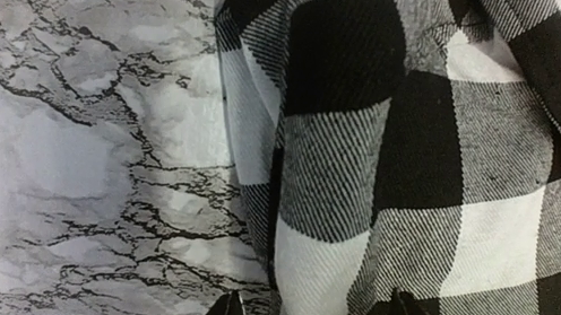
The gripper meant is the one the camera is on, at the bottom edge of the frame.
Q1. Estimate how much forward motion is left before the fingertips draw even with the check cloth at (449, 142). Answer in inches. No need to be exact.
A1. About 1 inch.

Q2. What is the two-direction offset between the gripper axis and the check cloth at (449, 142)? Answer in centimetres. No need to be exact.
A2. It's 4 centimetres right and 4 centimetres up.

